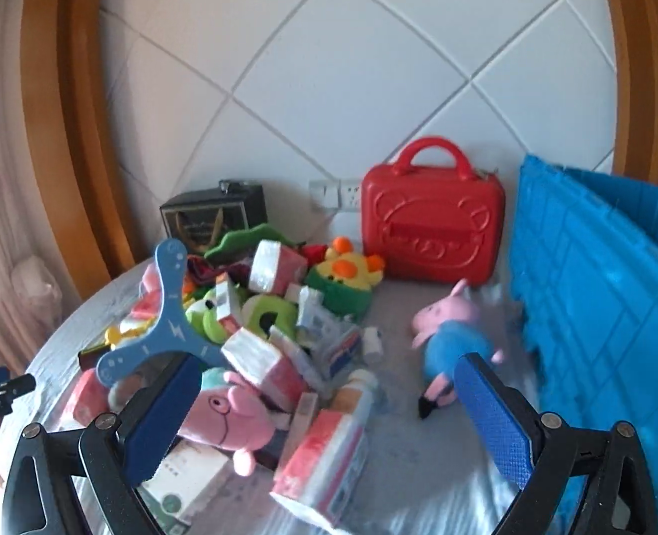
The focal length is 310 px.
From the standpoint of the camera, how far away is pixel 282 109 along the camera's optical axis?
67.9 centimetres

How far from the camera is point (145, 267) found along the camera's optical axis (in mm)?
824

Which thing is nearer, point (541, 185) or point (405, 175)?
point (541, 185)

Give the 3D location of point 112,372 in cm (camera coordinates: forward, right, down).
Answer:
(35.8, -32.2, 15.8)

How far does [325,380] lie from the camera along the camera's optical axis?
428mm

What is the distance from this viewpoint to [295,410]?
0.388 m

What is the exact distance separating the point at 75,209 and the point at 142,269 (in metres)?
0.341

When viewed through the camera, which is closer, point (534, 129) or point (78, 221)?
point (534, 129)

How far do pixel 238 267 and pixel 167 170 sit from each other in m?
0.520

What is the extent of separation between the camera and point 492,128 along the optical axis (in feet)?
2.013

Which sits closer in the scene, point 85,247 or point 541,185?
point 541,185

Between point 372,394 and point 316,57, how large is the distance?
2.293ft

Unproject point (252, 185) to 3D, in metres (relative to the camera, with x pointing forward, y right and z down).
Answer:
(0.764, -0.198, -0.211)

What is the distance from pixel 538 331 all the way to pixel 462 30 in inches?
25.70

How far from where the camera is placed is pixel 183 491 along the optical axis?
0.262 m

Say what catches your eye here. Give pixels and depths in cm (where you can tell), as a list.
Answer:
- green frog plush (207,317): 42.7 cm
- blue three-armed boomerang (169,323): 41.5 cm
- blue plastic crate (634,323)
- big pink pig plush (230,417): 27.2 cm
- red toy suitcase (428,222): 55.9 cm

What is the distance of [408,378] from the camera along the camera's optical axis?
438 millimetres

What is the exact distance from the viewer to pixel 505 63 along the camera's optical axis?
0.520 m
